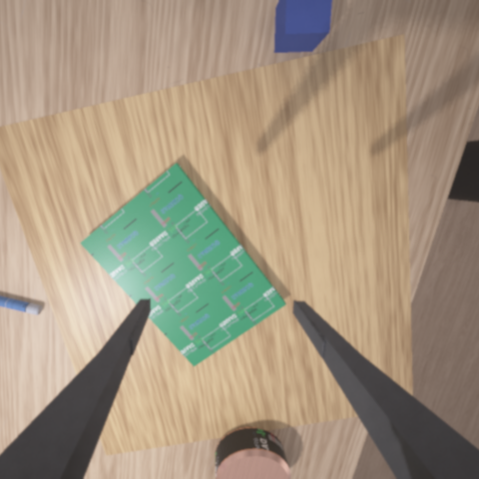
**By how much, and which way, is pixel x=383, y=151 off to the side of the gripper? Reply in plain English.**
Measured left/right from the fingertips, pixel x=383, y=151 sits 6.1 in to the right.

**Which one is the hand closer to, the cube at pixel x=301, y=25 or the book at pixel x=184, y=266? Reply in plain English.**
Of the cube at pixel x=301, y=25 and the book at pixel x=184, y=266, the one closer to the gripper's fingertips is the book.

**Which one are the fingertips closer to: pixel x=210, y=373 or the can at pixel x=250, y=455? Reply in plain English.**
The jaws are nearer to one of pixel x=210, y=373 and the can at pixel x=250, y=455, namely pixel x=210, y=373.

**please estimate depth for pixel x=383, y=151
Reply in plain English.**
From the viewpoint of this photo, pixel x=383, y=151 is 9.9 in away.

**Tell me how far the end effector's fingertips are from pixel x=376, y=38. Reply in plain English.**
The distance from the fingertips to pixel x=376, y=38 is 10.3 in.

